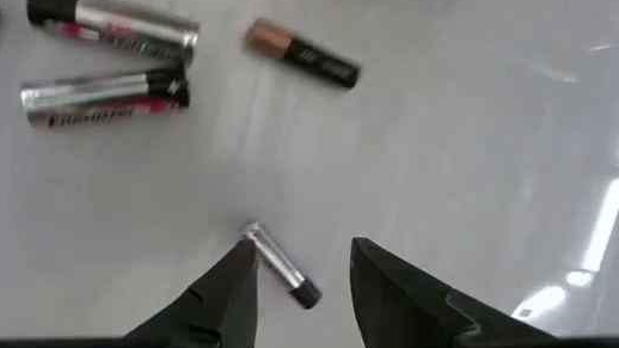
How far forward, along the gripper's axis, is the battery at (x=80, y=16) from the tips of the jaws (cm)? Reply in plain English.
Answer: Depth-wise, along the approach, the battery at (x=80, y=16) lies in front of the fingers by 3 cm.
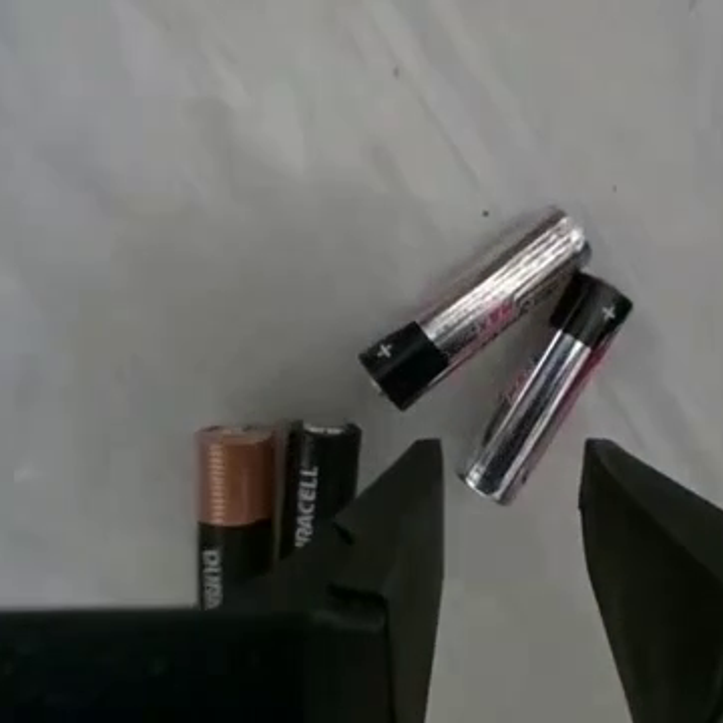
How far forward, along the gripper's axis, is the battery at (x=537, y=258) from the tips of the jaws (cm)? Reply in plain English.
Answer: Depth-wise, along the approach, the battery at (x=537, y=258) lies in front of the fingers by 3 cm.
